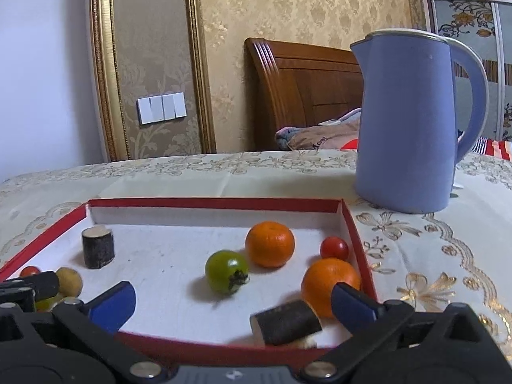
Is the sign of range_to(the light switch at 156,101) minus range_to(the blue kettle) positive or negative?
Positive

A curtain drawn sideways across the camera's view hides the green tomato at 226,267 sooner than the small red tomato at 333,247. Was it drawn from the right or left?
Left

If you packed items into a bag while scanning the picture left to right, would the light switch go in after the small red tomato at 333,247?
No

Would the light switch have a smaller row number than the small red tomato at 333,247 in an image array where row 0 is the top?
Yes

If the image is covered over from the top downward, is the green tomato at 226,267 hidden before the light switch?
No

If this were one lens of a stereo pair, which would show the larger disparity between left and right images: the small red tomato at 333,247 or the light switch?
The small red tomato

